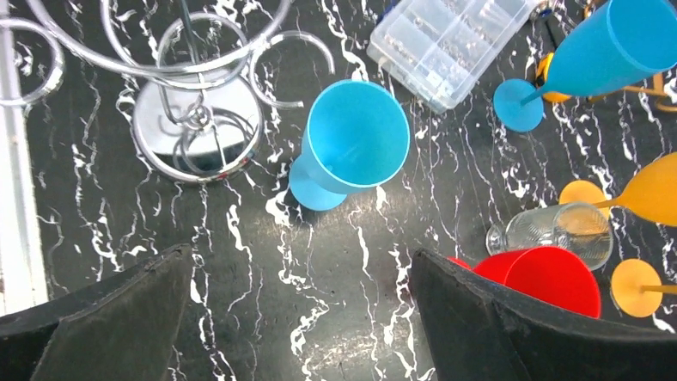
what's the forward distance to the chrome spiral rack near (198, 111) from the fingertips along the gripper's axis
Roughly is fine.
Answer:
Approx. 11 inches.
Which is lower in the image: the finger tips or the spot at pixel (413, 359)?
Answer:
The spot at pixel (413, 359).
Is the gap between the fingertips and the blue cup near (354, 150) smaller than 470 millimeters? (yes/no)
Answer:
yes
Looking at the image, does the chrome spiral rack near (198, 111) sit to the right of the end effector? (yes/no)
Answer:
no
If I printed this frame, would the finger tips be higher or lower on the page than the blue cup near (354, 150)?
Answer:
Lower.
